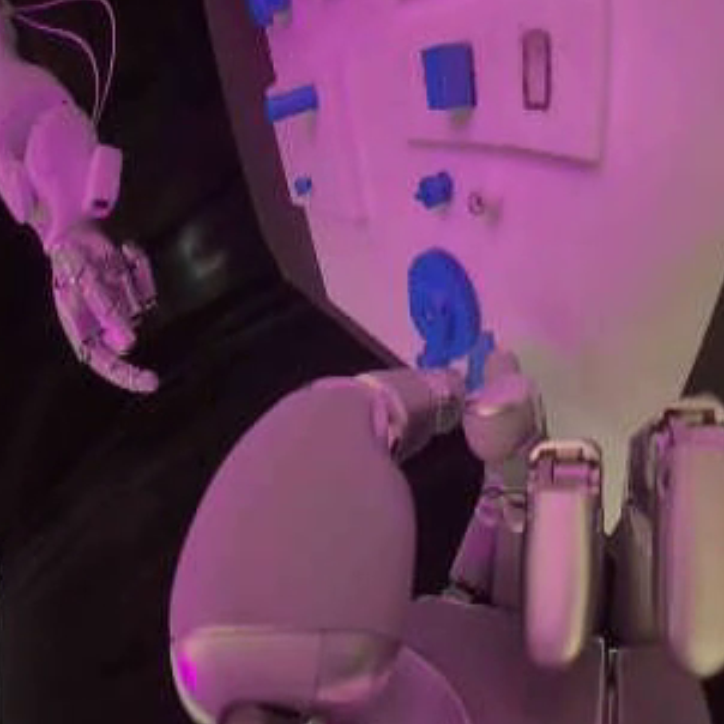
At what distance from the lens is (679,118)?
0.195ft

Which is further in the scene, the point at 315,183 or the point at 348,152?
the point at 315,183

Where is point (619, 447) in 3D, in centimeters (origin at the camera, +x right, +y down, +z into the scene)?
(13.7, 3.4, 13.4)

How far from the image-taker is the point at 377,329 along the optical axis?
361mm

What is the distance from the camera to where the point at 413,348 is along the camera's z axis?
0.308 metres

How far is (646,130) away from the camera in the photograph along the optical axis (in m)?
0.071

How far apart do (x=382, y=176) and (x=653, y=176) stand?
0.582 feet

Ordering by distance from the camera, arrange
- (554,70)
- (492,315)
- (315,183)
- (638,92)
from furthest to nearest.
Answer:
(315,183)
(492,315)
(554,70)
(638,92)

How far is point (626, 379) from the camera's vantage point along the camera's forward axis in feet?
0.388

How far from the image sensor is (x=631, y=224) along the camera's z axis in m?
0.090

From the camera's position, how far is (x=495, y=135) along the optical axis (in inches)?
4.93

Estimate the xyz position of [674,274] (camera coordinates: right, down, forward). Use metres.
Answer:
(0.112, -0.031, 0.081)

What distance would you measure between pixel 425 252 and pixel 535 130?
0.357ft

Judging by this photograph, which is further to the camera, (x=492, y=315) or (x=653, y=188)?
(x=492, y=315)

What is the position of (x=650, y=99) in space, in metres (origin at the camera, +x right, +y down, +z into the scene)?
(0.088, -0.074, 0.066)

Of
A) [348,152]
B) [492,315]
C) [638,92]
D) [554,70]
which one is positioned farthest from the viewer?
[348,152]

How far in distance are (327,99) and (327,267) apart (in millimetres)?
194

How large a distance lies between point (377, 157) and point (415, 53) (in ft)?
0.250

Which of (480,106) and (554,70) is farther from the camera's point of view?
(480,106)

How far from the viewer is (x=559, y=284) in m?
0.134

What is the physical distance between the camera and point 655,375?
4.06 inches

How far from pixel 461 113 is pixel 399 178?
0.252 feet
